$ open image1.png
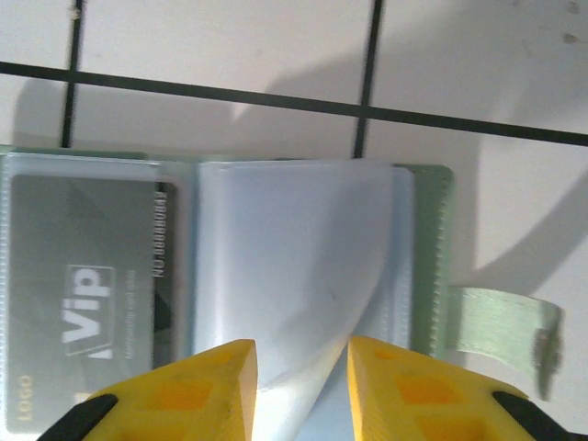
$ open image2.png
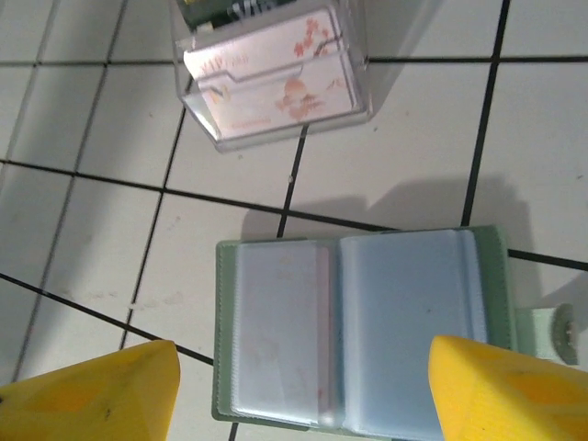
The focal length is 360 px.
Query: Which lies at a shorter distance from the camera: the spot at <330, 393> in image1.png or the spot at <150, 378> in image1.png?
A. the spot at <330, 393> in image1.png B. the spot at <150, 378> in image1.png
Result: B
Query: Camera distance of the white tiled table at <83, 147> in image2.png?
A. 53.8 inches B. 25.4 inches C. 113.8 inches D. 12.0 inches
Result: D
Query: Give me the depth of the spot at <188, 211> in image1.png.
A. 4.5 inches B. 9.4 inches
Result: A
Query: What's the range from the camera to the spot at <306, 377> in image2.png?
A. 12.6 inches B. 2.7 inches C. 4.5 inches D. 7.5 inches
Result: D
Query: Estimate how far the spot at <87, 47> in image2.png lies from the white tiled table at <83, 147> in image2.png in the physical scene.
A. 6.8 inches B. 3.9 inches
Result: B
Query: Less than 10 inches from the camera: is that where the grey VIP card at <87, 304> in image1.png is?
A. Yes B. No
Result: A
